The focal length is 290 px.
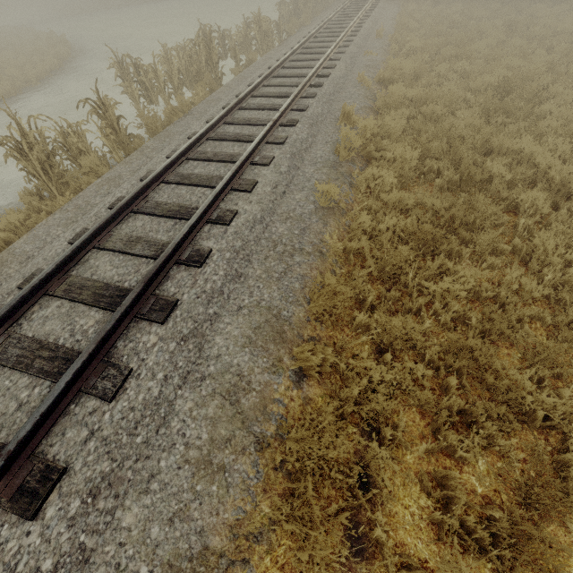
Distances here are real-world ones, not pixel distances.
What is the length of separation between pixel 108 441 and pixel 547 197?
24.5 ft

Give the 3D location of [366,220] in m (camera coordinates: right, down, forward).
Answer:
(1.41, -1.16, 5.03)

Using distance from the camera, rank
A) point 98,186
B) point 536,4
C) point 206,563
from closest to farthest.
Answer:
point 206,563, point 98,186, point 536,4

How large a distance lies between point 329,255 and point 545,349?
2907 millimetres

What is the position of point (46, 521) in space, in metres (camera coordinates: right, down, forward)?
(-2.00, 1.96, 2.39)

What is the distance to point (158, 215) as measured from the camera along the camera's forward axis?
199 inches

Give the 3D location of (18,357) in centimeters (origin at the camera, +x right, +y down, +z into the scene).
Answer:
(-316, 84, 338)

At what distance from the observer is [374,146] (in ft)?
22.0

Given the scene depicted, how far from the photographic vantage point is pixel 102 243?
4.64 m

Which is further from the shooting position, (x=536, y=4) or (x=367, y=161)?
(x=536, y=4)

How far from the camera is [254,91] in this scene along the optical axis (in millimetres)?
8906

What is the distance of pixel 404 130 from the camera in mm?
7816

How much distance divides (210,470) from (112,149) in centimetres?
807

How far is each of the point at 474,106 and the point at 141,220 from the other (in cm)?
872

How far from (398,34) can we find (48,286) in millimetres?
16424

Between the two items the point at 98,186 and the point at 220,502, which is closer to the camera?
the point at 220,502

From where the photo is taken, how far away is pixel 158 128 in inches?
326

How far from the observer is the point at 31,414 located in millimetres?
2982

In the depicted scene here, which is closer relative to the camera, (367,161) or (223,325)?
(223,325)

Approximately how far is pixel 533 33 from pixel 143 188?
1681 cm

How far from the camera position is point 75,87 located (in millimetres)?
14375

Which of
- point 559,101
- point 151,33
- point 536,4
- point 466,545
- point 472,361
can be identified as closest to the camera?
point 466,545

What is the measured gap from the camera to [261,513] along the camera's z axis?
2629 millimetres
